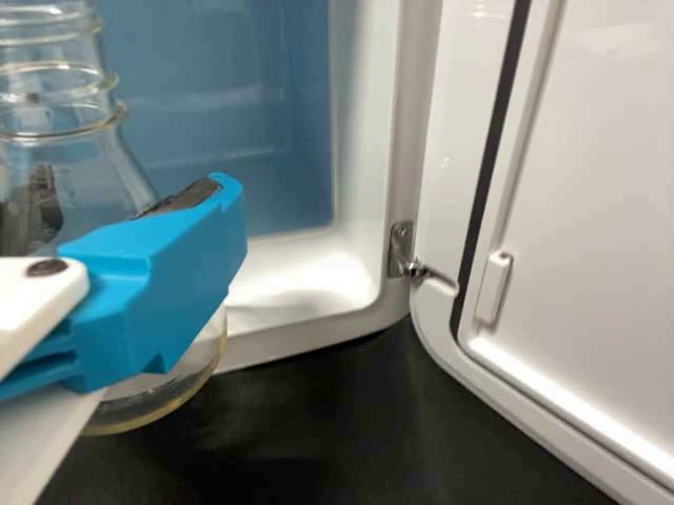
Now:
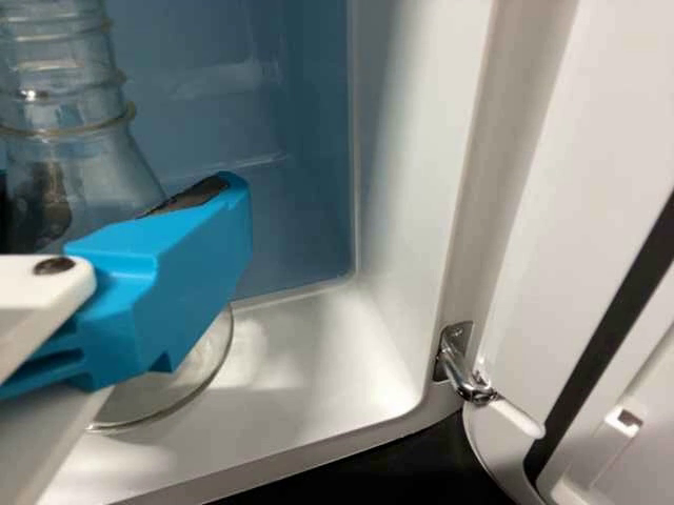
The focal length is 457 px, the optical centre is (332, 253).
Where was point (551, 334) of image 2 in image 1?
[454, 203]
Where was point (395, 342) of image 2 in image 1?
[362, 259]
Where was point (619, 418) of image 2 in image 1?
[499, 256]
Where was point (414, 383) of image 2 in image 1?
[373, 282]
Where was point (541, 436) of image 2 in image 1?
[457, 293]
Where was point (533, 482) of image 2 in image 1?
[456, 337]
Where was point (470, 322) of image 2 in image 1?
[409, 224]
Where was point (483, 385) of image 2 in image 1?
[419, 264]
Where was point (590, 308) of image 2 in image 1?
[471, 174]
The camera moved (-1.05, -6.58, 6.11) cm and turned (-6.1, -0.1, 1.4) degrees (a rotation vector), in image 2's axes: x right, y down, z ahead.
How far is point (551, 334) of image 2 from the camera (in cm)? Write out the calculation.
In image 1: (454, 203)
Lens distortion: small
With the camera's turn undone = (454, 203) rotated by (6.1, 0.1, -1.4) degrees = (455, 150)
Disparity in y = 150 − 334 = -184 px
Pixels from centre = 150 − 253 = -103 px
Depth = (focal length × move down − pixels from centre × move ahead) ÷ disparity = (457 × (-6.58) − (-103) × 6.11) ÷ (-184) = (-3007.06 − (-629.33)) ÷ (-184) = -2377.73 ÷ (-184) = 12.9 cm
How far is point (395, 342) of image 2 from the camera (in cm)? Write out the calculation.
In image 1: (362, 259)
Lens distortion: small
With the camera's turn undone = (362, 259) rotated by (6.1, 0.1, -1.4) degrees = (362, 209)
Disparity in y = 209 − 342 = -133 px
Pixels from centre = 209 − 253 = -44 px
Depth = (focal length × move down − pixels from centre × move ahead) ÷ disparity = (457 × (-6.58) − (-44) × 6.11) ÷ (-133) = (-3007.06 − (-268.84)) ÷ (-133) = -2738.22 ÷ (-133) = 20.6 cm
